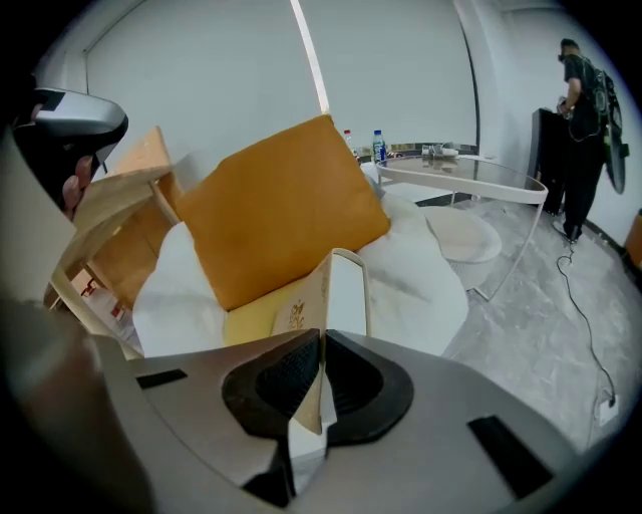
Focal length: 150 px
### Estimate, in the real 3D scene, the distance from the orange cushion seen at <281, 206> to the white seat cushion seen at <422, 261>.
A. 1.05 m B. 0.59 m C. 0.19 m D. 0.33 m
D

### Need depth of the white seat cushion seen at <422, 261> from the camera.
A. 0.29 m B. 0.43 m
A

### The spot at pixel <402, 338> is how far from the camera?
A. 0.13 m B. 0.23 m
B

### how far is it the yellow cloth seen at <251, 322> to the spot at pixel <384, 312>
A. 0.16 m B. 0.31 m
B

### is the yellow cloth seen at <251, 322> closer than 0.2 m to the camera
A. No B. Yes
A

